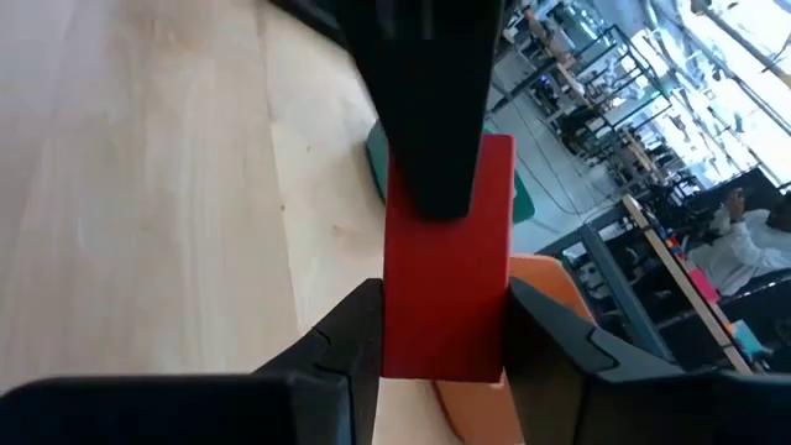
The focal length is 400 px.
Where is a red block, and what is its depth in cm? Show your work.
Location: (446, 257)
Edges: (384, 253), (509, 259)
Span in pixels = √((509 - 384)² + (259 - 253)²) = 125 px
Real span ≈ 2.9 cm
Distance = focal length × real span / span in pixels = 400 × 2.9 / 125 = 9.3 cm
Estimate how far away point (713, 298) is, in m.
2.050
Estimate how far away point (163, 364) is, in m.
0.192
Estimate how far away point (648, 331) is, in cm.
207.8
